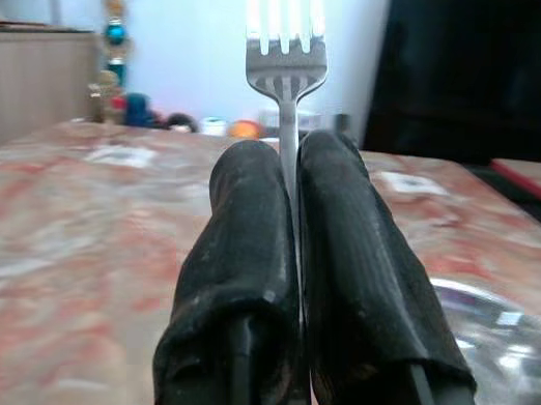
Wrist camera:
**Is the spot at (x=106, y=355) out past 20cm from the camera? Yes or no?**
yes

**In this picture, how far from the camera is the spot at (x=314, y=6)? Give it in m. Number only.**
0.117

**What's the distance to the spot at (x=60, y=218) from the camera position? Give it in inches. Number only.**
19.2

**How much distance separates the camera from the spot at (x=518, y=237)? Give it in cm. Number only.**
58.1

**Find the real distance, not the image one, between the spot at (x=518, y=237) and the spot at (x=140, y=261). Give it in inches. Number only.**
20.0

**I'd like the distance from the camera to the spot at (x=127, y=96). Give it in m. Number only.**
1.005

